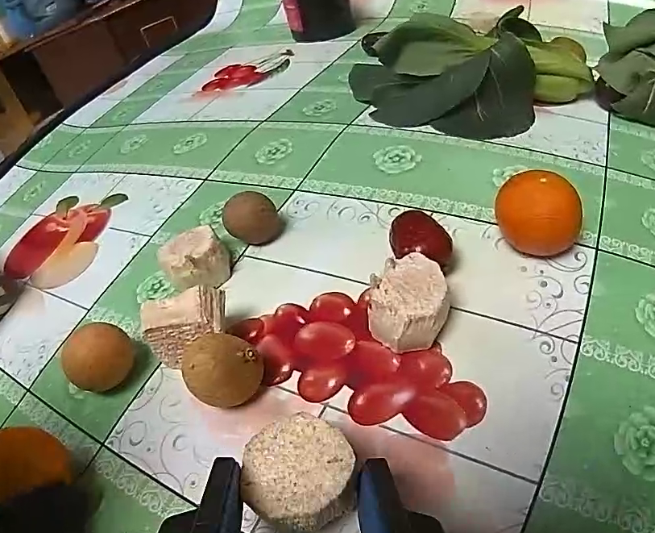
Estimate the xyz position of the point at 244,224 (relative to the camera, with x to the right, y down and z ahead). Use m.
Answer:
(-0.034, -0.018, 0.202)

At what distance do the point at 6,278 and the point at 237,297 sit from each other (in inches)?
6.63

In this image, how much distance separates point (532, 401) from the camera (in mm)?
135

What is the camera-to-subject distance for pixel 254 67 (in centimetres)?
38.5

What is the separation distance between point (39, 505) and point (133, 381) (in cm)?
6.4

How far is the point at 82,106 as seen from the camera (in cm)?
43.2

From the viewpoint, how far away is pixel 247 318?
183 mm

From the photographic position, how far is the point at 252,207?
0.202 m

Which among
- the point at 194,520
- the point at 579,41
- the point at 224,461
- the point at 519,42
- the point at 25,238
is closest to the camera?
the point at 194,520

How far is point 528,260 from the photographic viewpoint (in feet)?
0.572

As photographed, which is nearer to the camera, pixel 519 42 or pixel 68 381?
pixel 68 381

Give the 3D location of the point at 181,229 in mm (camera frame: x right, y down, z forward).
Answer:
(-71, -19, 236)

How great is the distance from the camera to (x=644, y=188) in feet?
0.631

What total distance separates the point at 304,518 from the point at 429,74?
23.5 cm

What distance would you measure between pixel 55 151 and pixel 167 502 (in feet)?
1.134

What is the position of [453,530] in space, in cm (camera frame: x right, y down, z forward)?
(3.4, 6.7, 11.4)

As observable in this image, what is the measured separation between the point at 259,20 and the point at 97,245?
1.196 feet

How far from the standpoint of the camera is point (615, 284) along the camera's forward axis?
159mm

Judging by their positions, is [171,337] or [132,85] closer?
[171,337]

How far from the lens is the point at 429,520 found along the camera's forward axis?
0.290 feet

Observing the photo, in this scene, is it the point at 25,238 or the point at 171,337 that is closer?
the point at 171,337

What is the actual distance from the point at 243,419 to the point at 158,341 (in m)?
0.042

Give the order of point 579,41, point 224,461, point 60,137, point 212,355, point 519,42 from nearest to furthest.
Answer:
point 224,461, point 212,355, point 519,42, point 579,41, point 60,137
